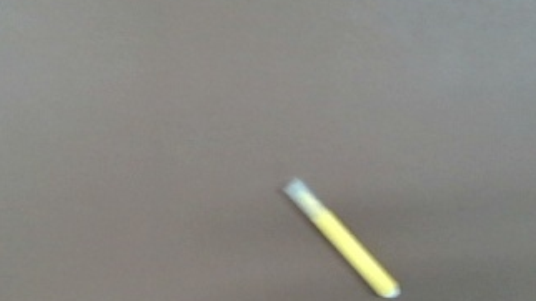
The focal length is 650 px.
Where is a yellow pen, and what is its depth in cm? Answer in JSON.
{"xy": [343, 238], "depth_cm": 53.0}
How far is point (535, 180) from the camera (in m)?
0.555
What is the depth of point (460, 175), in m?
0.546
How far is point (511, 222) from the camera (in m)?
0.558
